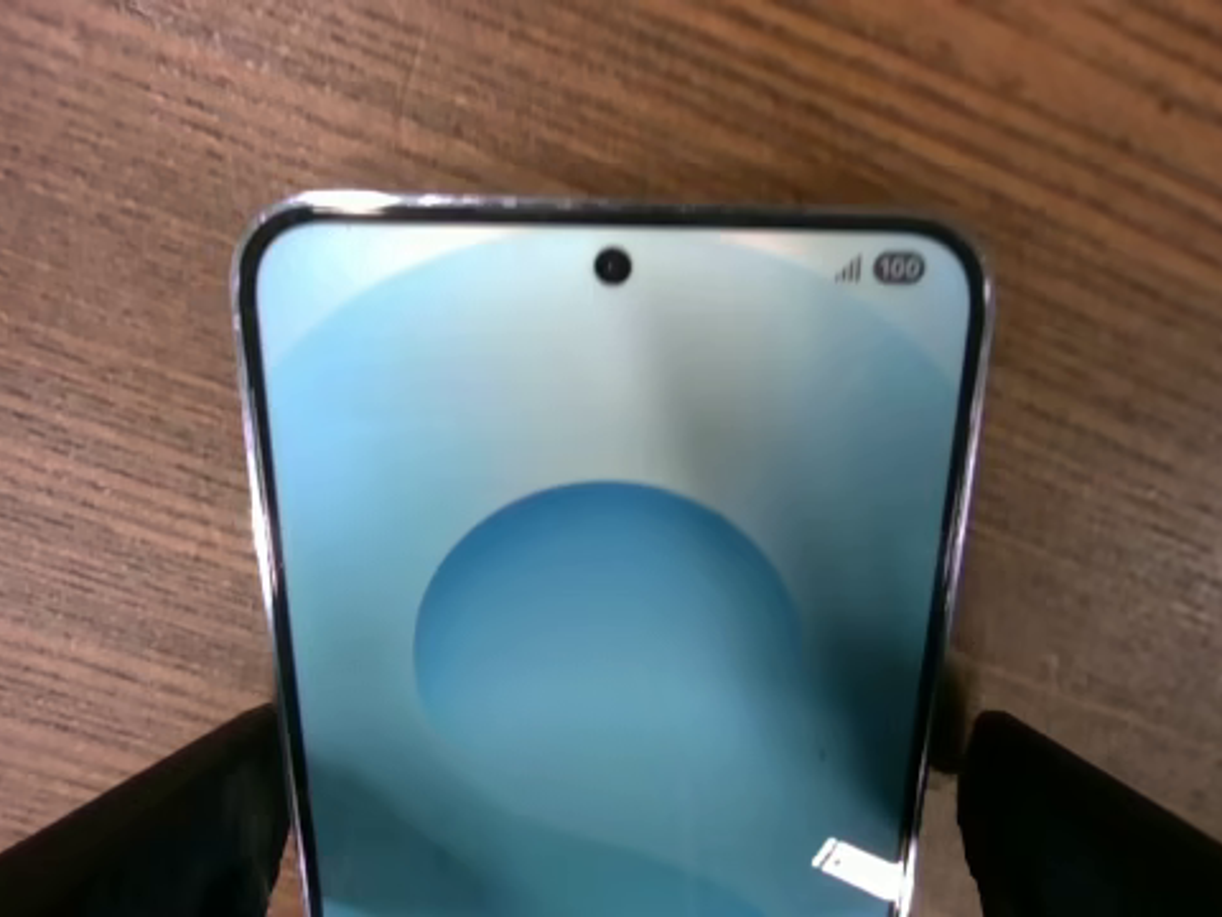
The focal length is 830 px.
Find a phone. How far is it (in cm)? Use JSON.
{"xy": [614, 408], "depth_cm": 7.8}
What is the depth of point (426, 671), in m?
0.084
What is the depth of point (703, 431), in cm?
7.9
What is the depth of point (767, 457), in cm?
8.0
